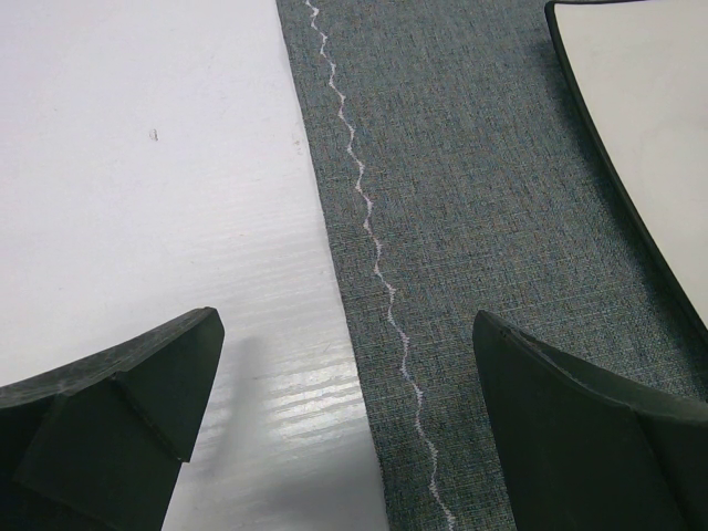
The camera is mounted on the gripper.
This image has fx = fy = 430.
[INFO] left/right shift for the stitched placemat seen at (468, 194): Right 2 in.
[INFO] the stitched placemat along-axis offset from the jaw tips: 3 in.
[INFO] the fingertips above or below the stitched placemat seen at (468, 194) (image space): Below.
